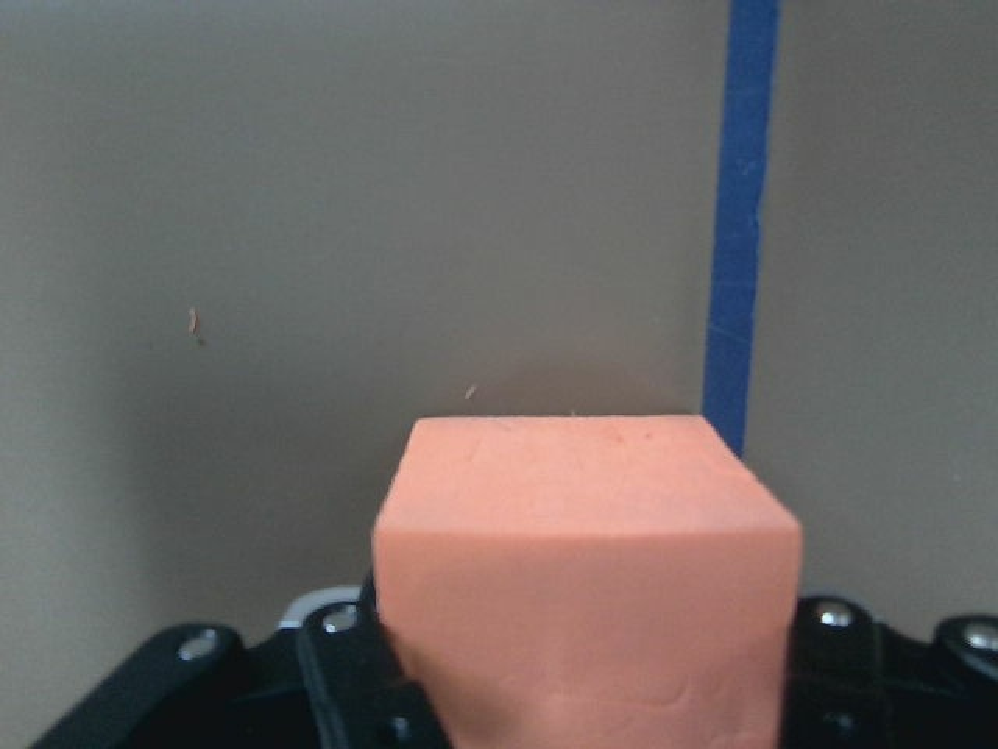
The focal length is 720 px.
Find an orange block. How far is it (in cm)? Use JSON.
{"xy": [587, 573], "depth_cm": 10.6}
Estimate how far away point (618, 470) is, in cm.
13.0
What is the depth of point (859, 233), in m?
0.155
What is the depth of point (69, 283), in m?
0.155
